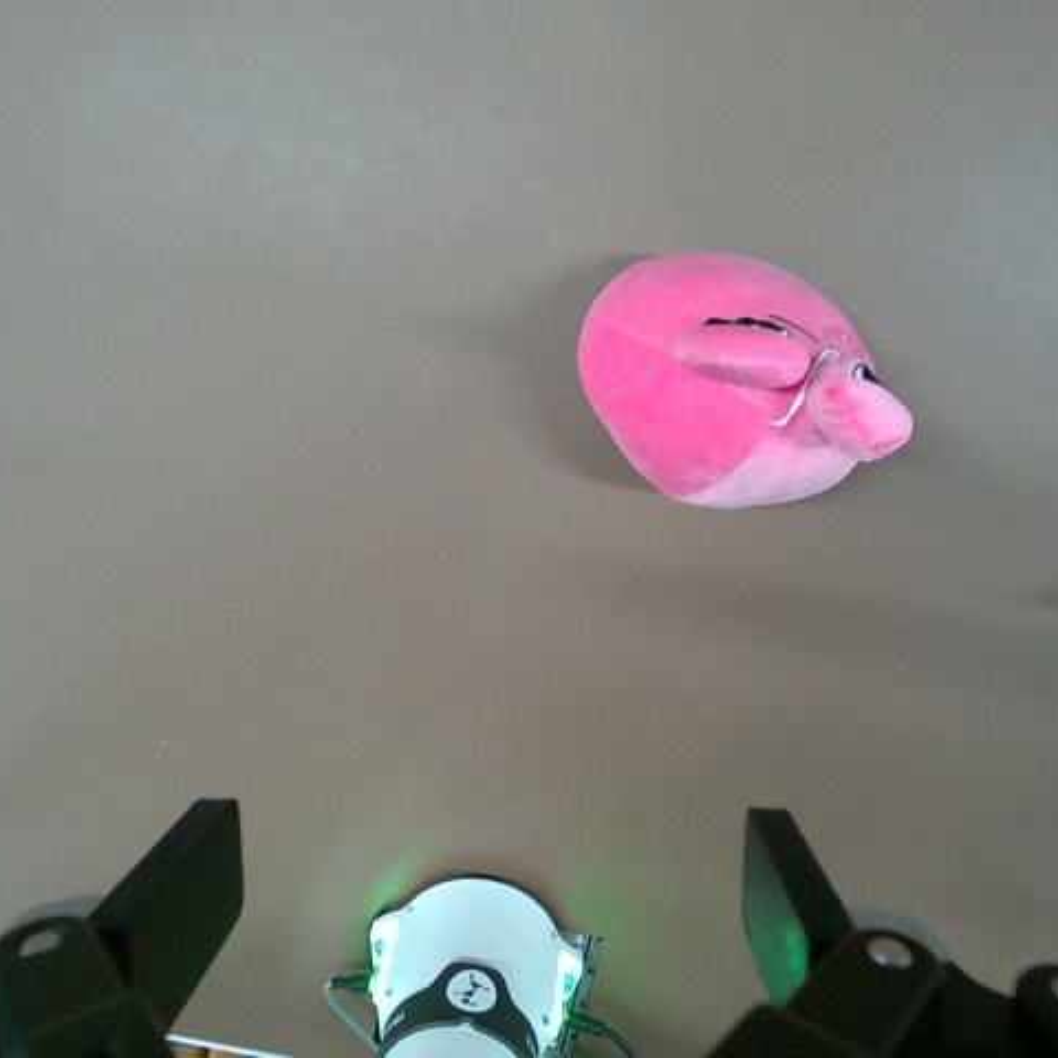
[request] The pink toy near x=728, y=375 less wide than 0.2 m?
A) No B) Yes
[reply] B)
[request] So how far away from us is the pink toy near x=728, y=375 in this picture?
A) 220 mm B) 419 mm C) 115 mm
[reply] B)
